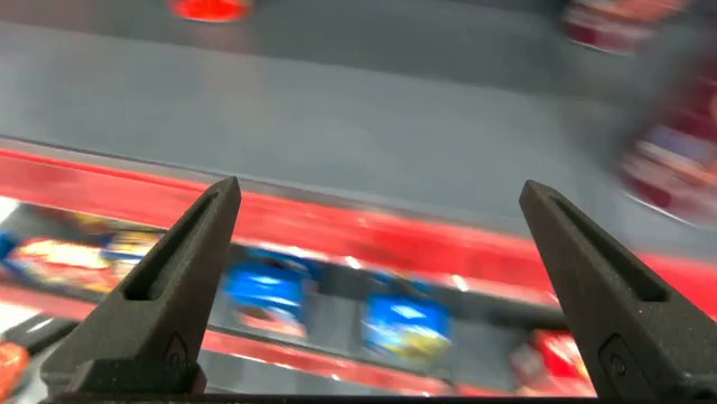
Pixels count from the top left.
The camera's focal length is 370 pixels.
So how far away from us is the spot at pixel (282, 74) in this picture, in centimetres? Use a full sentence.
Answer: In camera coordinates, the spot at pixel (282, 74) has a depth of 31.7 centimetres.
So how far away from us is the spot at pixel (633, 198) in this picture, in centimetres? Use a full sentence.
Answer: In camera coordinates, the spot at pixel (633, 198) has a depth of 25.0 centimetres.
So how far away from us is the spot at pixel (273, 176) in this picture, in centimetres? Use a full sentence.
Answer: In camera coordinates, the spot at pixel (273, 176) has a depth of 25.6 centimetres.
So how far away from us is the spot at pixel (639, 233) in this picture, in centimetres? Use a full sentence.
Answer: In camera coordinates, the spot at pixel (639, 233) has a depth of 23.0 centimetres.
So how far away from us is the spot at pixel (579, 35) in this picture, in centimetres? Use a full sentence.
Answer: In camera coordinates, the spot at pixel (579, 35) has a depth of 36.2 centimetres.
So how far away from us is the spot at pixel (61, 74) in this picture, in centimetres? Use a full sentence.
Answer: In camera coordinates, the spot at pixel (61, 74) has a depth of 30.2 centimetres.
